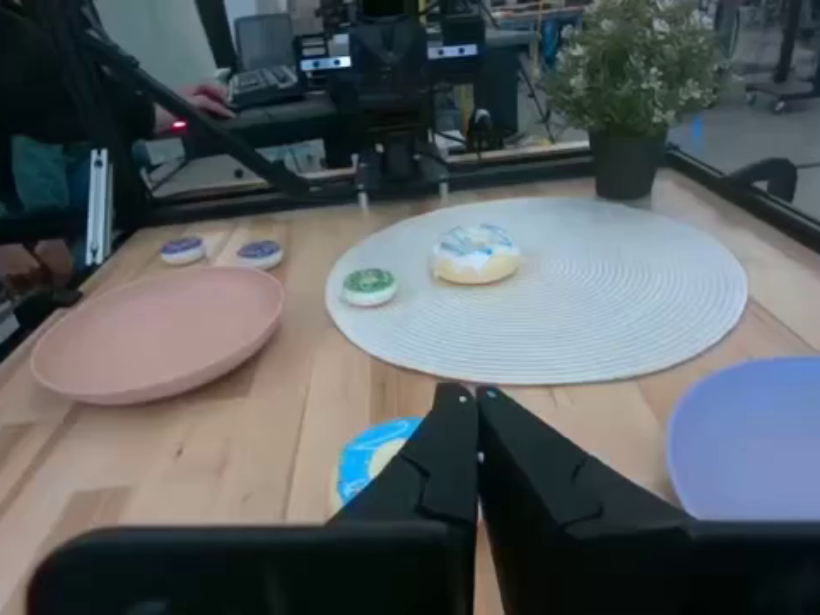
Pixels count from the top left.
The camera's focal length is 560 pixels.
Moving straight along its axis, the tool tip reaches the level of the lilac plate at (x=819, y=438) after 16.0 centimeters.
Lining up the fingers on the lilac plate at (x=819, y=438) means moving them 20.8 centimeters right and 11.3 centimeters down.
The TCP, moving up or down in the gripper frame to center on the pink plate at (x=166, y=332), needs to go 12.9 centimeters down.
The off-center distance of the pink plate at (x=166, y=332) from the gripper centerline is 22.9 centimeters left.
